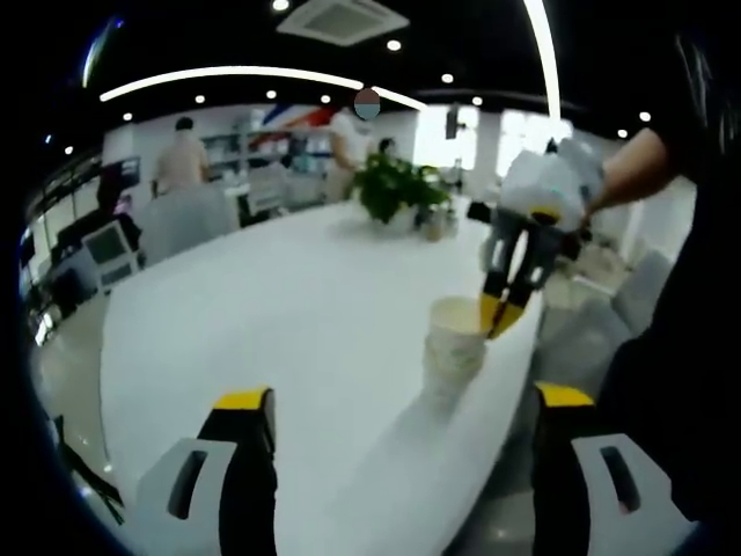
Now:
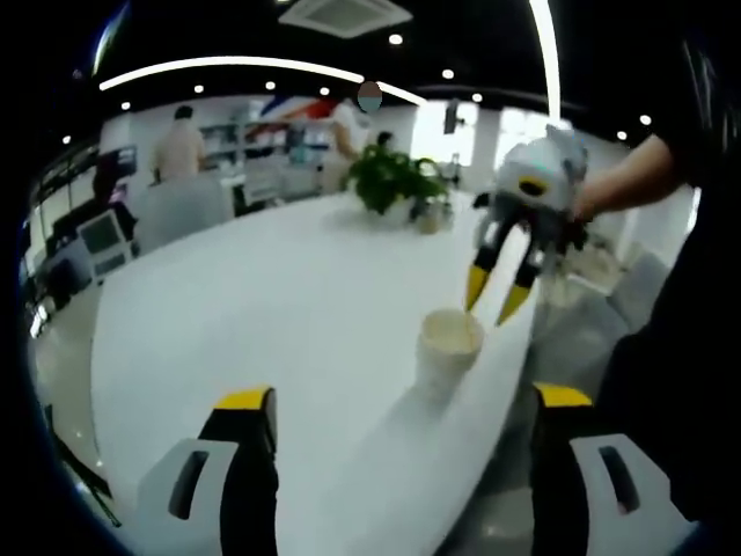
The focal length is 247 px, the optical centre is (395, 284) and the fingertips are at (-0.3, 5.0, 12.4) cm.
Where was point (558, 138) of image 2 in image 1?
[567, 152]
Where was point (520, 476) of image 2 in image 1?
[524, 479]
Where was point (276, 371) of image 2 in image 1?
[280, 378]
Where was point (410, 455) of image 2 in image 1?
[417, 461]
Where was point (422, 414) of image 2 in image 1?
[428, 421]
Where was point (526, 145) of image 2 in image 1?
[530, 153]
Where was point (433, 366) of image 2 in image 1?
[440, 374]
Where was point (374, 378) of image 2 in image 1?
[381, 387]
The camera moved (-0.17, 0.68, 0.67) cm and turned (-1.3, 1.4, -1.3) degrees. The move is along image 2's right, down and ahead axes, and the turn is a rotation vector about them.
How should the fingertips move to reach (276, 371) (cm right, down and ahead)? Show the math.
In image 1: (280, 378)
Lens distortion: too large to triangulate
Depth by eye ≈ 31.3 cm
Right of the camera ≈ -17.4 cm
Down from the camera ≈ 12.6 cm
Offset = (right, down, depth) - fingertips = (-17.4, 12.6, 31.3) - (-0.3, 5.0, 12.4) = (-17.1, 7.6, 18.9) cm
If I closed now, would that point be between the fingertips? no
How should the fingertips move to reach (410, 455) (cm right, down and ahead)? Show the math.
In image 1: (417, 461)
Lens distortion: too large to triangulate
Depth by eye ≈ 23.2 cm
Right of the camera ≈ 1.6 cm
Down from the camera ≈ 19.4 cm
Offset = (right, down, depth) - fingertips = (1.6, 19.4, 23.2) - (-0.3, 5.0, 12.4) = (1.9, 14.4, 10.8) cm
If I closed now, would that point be between the fingertips? no
